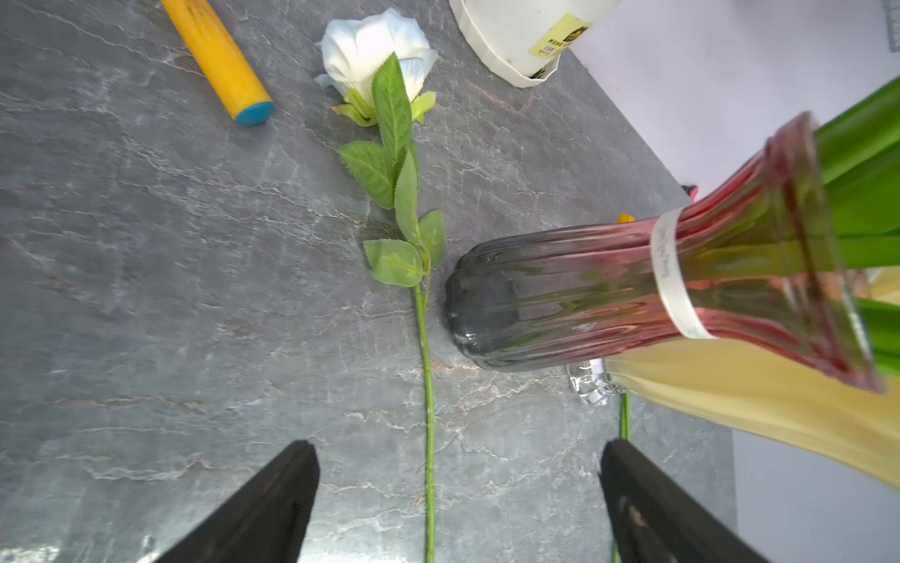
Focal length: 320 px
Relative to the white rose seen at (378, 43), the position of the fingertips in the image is lower.
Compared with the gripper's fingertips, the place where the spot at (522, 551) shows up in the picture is lower.
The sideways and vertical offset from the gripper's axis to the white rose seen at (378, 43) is 49 millimetres to the left and 122 millimetres up.
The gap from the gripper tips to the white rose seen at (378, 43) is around 227 millimetres.
